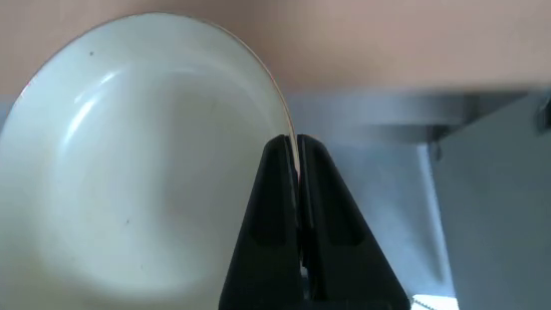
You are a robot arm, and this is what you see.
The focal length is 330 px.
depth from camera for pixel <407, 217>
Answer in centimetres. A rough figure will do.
82cm
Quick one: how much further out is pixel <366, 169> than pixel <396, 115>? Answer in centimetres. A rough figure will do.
38cm
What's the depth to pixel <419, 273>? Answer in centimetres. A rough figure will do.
81cm
